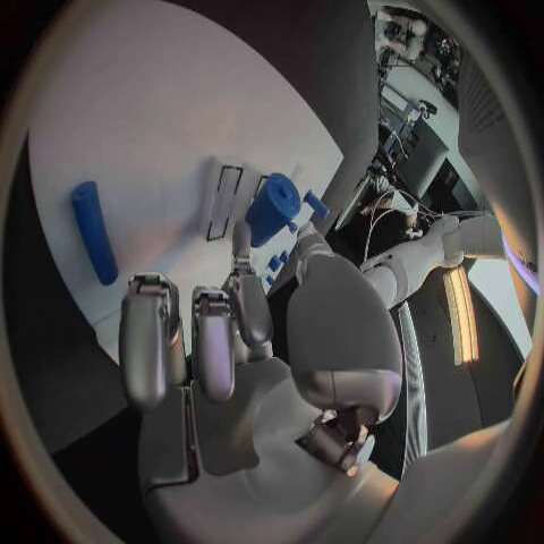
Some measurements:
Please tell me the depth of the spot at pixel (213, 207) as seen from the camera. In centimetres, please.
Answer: 10.7 centimetres.
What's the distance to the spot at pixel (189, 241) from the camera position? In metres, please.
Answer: Close to 0.123 metres.
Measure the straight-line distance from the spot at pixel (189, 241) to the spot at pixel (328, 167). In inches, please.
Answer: 9.5 inches or so.
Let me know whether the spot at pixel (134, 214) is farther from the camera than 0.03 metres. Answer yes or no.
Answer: yes
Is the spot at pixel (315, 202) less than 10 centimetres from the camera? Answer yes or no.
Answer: no
